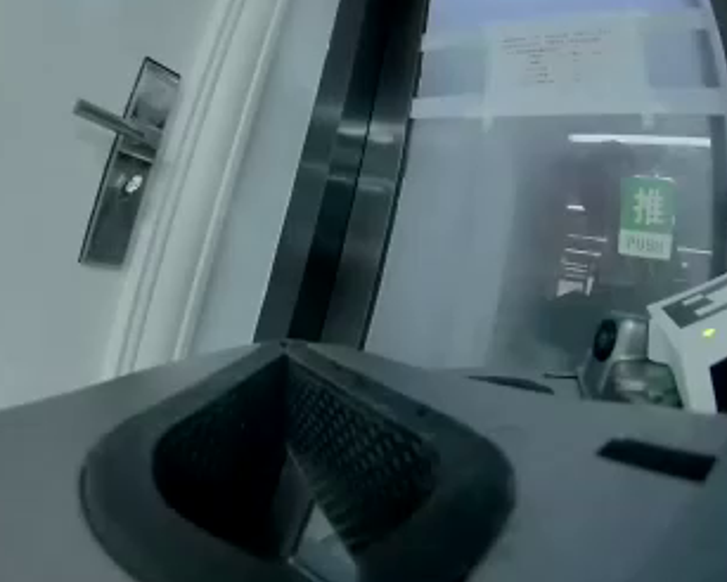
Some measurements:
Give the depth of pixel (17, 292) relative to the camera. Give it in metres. Pixel (17, 292) sits about 0.352 m away.
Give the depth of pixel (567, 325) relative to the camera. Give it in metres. Pixel (567, 325) sits about 0.656 m away.
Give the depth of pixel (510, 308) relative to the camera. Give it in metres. Pixel (510, 308) sits about 0.692 m away.
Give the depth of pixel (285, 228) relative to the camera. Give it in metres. Pixel (285, 228) sits about 0.739 m away.
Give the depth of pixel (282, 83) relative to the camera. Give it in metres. Pixel (282, 83) sits about 0.617 m away.
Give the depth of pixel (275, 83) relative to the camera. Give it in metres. Pixel (275, 83) sits about 0.599 m away.
